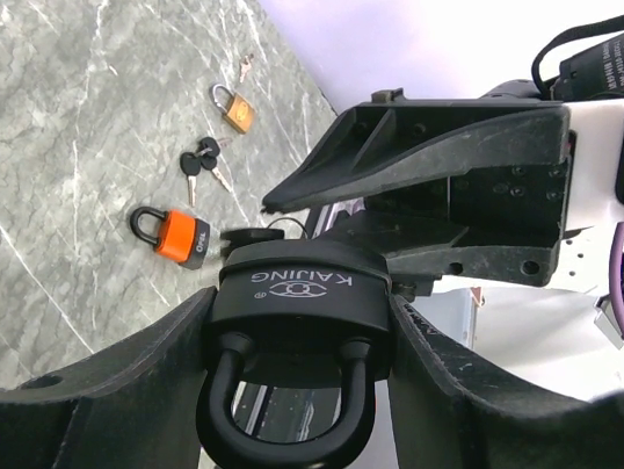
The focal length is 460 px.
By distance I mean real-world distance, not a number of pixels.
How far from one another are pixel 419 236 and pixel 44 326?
0.916ft

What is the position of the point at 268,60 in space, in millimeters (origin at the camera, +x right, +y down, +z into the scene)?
(-56, -225, 597)

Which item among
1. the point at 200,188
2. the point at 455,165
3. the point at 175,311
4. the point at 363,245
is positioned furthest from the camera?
the point at 200,188

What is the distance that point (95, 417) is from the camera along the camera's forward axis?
65 mm

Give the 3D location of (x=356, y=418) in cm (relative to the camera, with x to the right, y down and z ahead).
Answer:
(1.0, 4.3, 10.3)

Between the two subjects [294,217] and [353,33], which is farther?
[353,33]

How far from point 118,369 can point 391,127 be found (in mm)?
153

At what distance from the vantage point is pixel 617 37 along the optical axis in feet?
0.735

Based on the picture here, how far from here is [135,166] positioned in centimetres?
41.2

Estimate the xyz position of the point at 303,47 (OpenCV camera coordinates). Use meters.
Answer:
(-0.013, -0.278, 0.681)

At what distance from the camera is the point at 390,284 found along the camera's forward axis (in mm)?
147

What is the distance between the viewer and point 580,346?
1.178 m

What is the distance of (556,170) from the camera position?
0.178 meters

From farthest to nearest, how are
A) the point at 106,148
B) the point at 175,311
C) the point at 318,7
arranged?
1. the point at 318,7
2. the point at 106,148
3. the point at 175,311

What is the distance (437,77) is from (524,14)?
0.136 metres

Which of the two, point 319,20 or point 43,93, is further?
point 319,20

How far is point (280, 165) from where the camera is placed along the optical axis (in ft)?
1.888

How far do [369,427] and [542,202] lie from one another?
132 mm

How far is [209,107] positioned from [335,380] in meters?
0.424

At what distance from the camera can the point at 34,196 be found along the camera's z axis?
340 millimetres

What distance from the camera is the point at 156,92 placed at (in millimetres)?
444

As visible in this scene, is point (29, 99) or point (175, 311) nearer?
point (175, 311)

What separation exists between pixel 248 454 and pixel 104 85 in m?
0.392
